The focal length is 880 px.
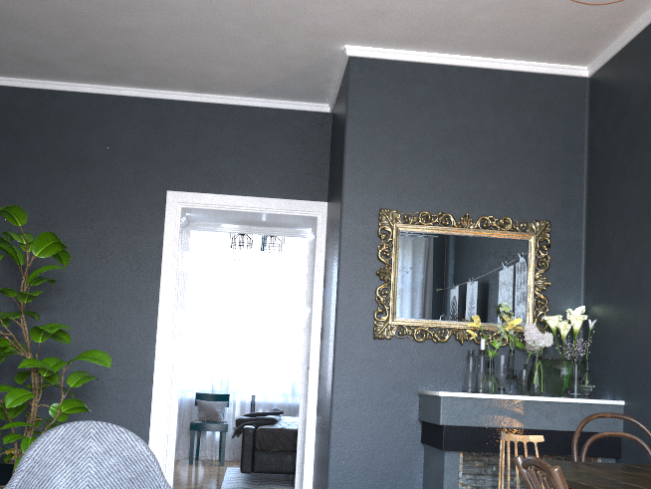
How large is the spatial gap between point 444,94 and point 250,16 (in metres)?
1.25

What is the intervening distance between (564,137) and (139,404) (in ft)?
10.9

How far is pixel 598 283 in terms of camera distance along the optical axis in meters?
5.07

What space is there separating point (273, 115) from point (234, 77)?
0.53 metres

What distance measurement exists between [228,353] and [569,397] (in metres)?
6.38

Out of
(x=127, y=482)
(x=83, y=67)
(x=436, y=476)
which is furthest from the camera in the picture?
(x=83, y=67)

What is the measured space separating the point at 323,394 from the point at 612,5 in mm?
2868

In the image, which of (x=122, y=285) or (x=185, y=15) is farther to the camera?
(x=122, y=285)

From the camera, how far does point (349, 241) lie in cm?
522

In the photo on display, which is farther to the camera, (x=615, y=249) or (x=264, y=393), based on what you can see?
(x=264, y=393)

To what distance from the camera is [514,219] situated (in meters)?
5.32

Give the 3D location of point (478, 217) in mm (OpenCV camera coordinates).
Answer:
(920, -160, 5306)

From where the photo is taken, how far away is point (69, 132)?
6327mm

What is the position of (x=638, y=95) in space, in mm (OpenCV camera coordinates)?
(1676, -798, 4739)

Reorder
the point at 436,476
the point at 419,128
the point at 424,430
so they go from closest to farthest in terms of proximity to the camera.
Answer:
the point at 436,476
the point at 424,430
the point at 419,128

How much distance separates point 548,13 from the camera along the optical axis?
4749mm

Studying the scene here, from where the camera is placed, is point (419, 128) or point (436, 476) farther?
point (419, 128)

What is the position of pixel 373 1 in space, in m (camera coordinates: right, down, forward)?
(0.26, -1.28, 4.74)

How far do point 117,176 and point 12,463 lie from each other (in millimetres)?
2075

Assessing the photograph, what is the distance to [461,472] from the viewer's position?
14.9 ft

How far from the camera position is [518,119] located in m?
5.42

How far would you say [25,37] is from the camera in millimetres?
5552

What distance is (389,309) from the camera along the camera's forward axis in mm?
5148
